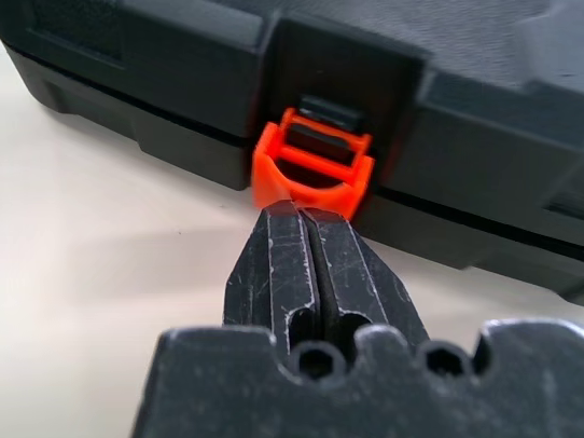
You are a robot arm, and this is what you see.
The spot at pixel (270, 208) is it farther from camera than the spot at pixel (302, 304)?
Answer: yes
What distance separates the spot at pixel (160, 283) from the latch at (310, 169)? A rough figure will do.
Answer: 2 in
distance from the spot at pixel (338, 173) to the spot at pixel (302, 304)? A rough figure will do.
Answer: 2 in
depth from camera for the latch at (310, 169)
A rough figure will do.
Answer: 4 in
